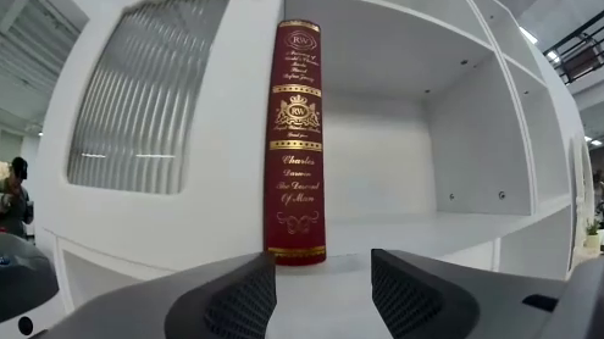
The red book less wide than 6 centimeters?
yes
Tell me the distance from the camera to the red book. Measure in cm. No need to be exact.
14 centimeters
